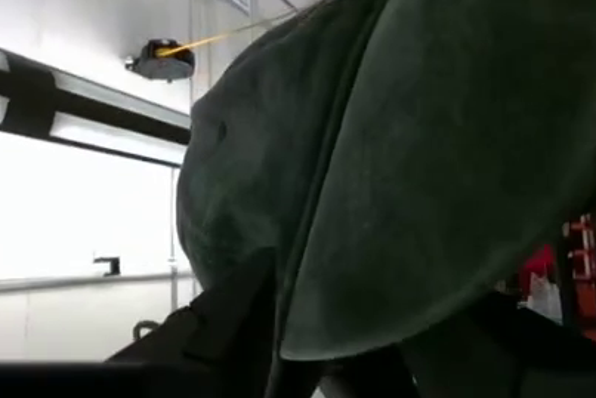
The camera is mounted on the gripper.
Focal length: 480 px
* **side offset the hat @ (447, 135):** Right by 0.7 inches
